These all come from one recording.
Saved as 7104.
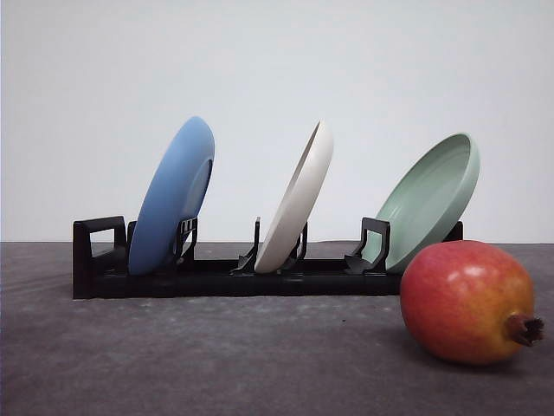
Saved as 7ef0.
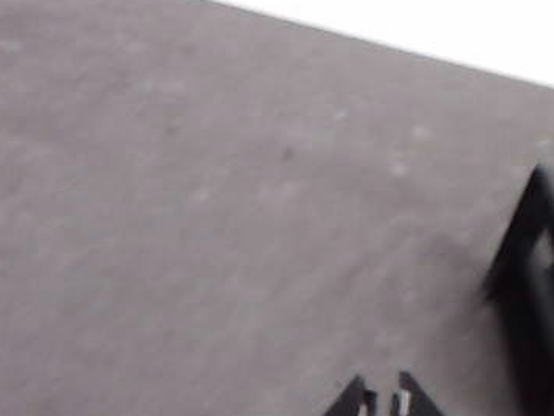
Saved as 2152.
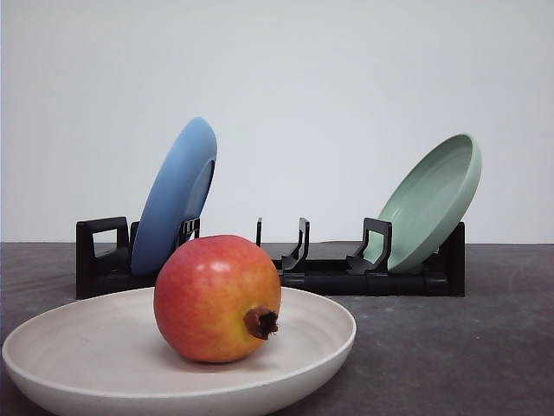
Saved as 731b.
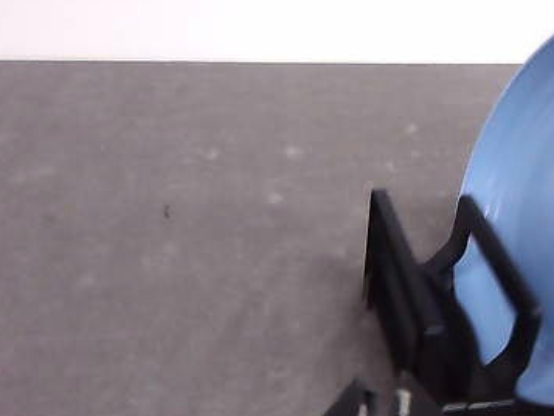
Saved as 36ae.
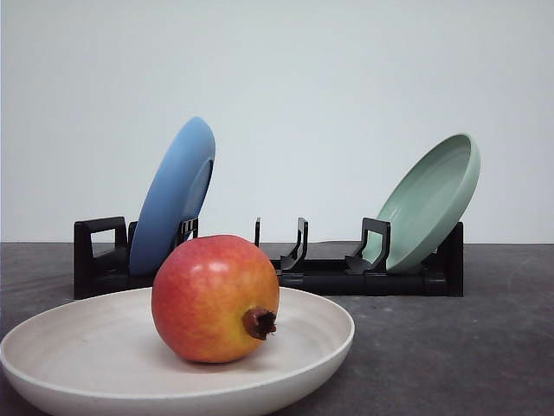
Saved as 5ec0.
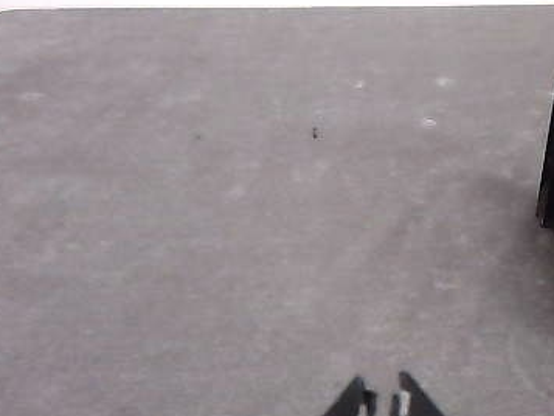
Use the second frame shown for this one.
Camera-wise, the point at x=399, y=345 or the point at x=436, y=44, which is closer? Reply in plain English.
The point at x=399, y=345 is in front.
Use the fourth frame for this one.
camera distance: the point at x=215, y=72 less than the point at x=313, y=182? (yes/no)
No.
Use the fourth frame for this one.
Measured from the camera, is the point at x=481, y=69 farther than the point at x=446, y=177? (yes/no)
Yes.
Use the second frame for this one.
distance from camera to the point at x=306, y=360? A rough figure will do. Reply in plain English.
Looks like 31 cm.
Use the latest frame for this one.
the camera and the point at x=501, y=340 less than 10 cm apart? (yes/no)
No.
